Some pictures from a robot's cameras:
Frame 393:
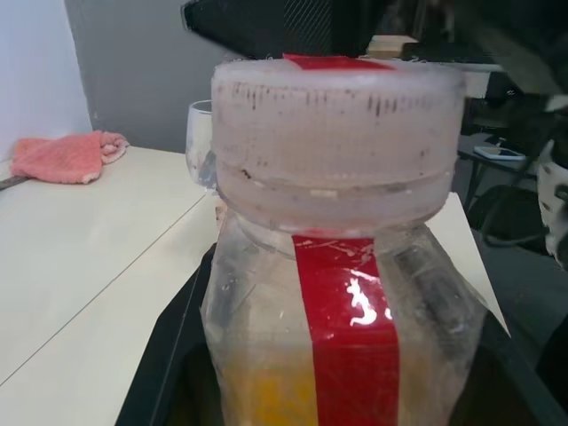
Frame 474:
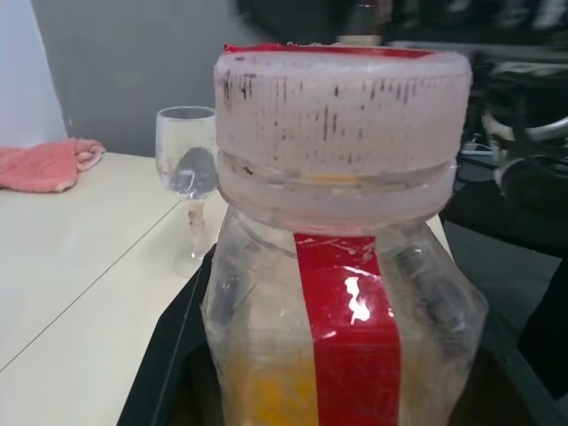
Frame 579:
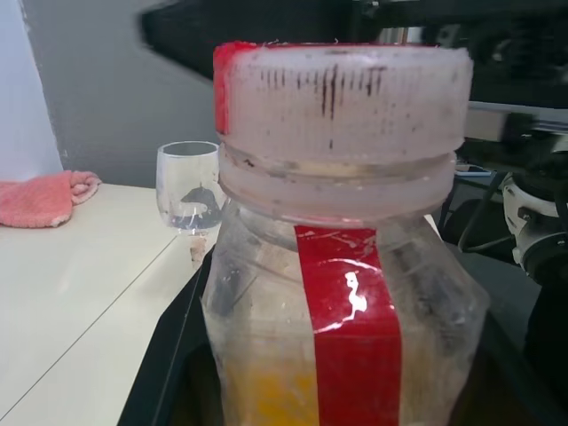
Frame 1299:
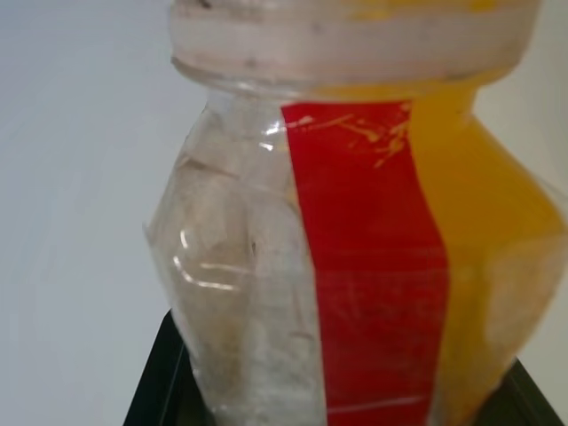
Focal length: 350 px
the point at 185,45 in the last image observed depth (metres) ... 0.230
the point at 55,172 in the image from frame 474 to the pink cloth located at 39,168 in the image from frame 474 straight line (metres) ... 0.035
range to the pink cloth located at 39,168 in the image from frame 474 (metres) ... 0.592
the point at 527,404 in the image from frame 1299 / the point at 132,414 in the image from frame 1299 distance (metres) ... 0.078
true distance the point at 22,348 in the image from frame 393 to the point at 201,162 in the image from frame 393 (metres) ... 0.218
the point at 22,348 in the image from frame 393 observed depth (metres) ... 0.292
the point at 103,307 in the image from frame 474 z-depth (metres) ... 0.343
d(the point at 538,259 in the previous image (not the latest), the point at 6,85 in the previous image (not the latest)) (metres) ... 0.880
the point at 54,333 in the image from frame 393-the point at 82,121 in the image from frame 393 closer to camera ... point at 54,333 in the image from frame 393
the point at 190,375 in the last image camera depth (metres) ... 0.068
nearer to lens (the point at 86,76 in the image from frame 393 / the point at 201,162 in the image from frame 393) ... point at 201,162 in the image from frame 393
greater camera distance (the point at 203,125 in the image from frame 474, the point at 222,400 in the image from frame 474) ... point at 203,125 in the image from frame 474
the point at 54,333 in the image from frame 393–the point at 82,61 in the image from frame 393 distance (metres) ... 0.679
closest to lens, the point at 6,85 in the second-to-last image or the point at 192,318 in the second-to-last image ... point at 192,318 in the second-to-last image
